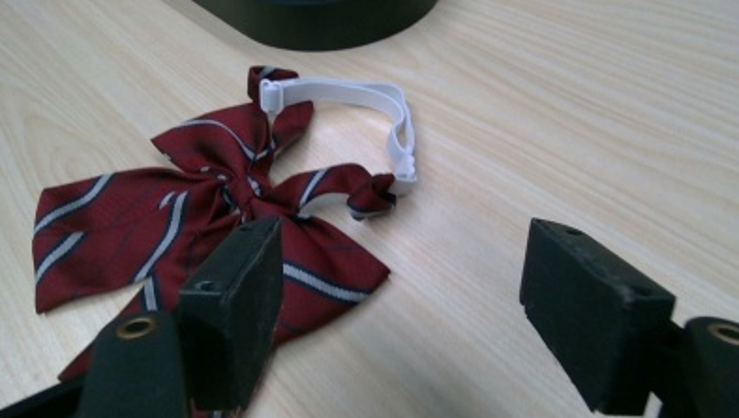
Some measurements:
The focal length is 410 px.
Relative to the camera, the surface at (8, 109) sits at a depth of 0.231 m.
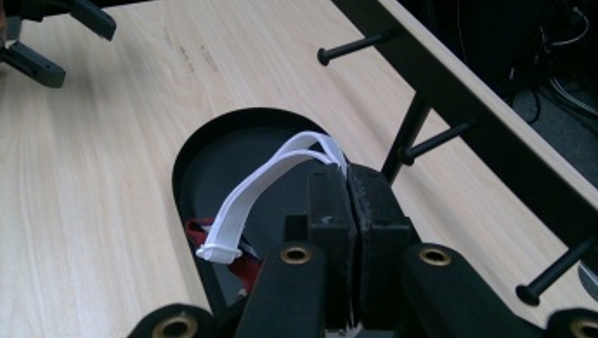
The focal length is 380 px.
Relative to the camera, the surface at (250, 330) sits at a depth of 0.054 m.
